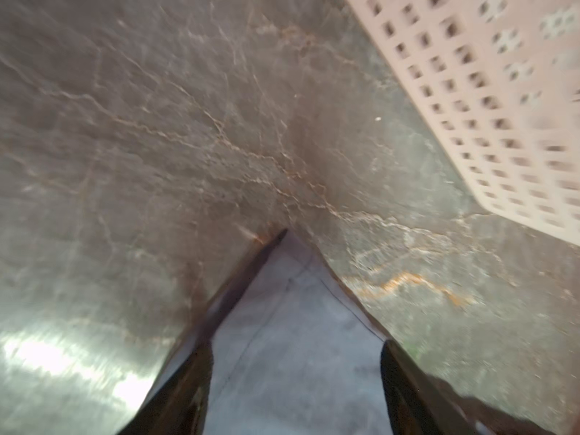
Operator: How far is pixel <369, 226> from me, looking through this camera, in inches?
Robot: 5.5
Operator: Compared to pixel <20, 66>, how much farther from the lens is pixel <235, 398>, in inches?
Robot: 1.5
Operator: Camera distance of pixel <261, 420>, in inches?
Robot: 4.9
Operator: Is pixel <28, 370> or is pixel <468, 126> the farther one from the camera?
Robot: pixel <468, 126>
